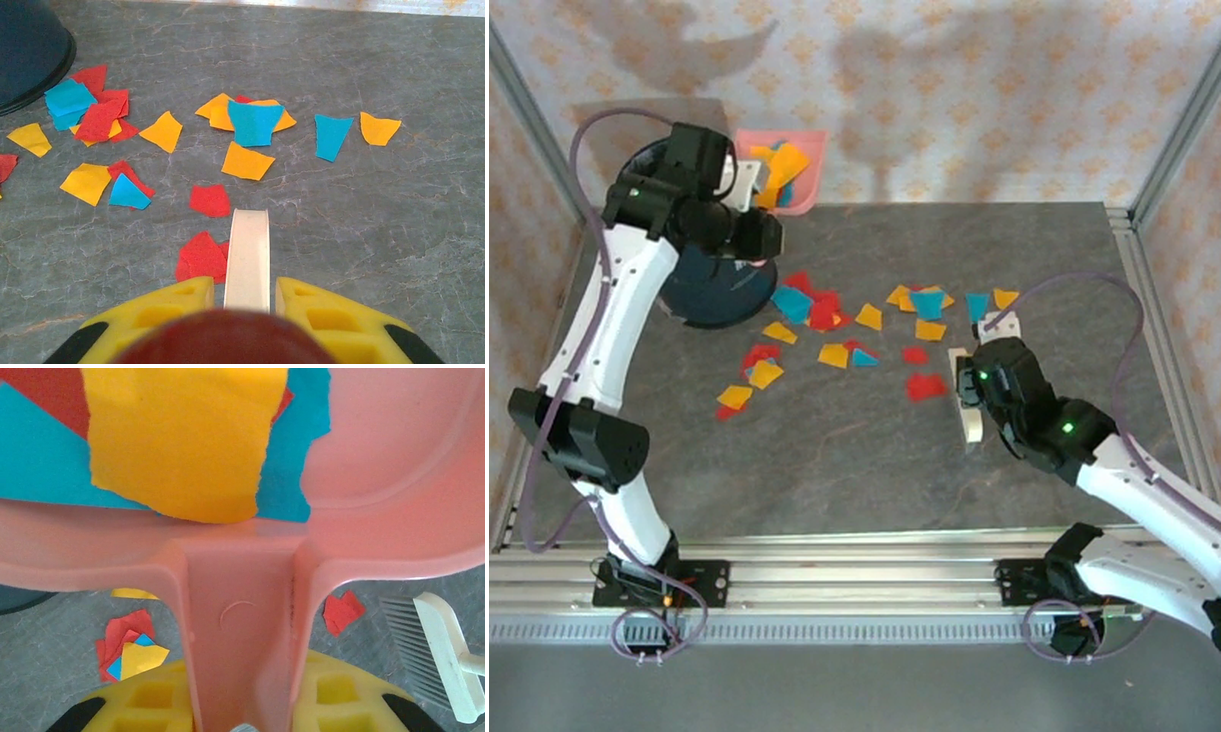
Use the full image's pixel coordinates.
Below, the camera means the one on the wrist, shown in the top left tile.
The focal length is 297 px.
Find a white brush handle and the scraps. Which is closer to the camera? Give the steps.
White brush handle: pixel (249, 254), depth: about 15.9 cm
Scraps: pixel (205, 254), depth: about 29.3 cm
Compare the depths: 15.9 < 29.3
Closer to the camera: white brush handle
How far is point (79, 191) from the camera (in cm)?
33.5
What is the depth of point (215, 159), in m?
0.351
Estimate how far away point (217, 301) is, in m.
0.270
